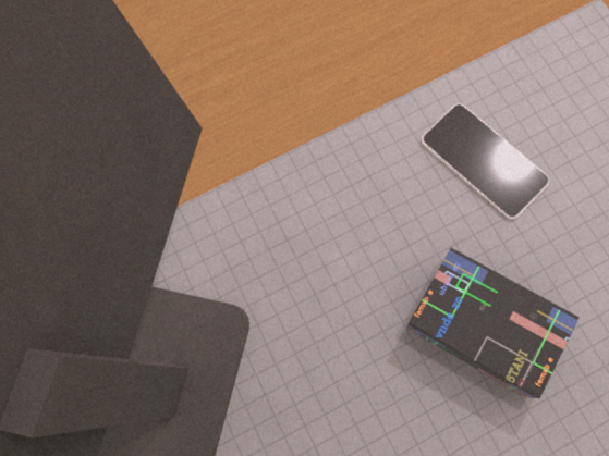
From the viewpoint of this photo, the phone at (x=485, y=161) is 69.2 cm away.
Point (x=143, y=337) appears at a camera distance of 68.9 cm.
In the depth comparison of the monitor at (x=49, y=249) and point (x=523, y=198), the closer one is the monitor at (x=49, y=249).
The camera sees point (x=509, y=309) at a depth of 59.0 cm.
Of point (x=230, y=123) and point (x=222, y=350), the camera is farther from point (x=230, y=123).
Point (x=186, y=341) has a depth from the camera of 68.0 cm.
Point (x=446, y=235) sits 68.2 cm from the camera.
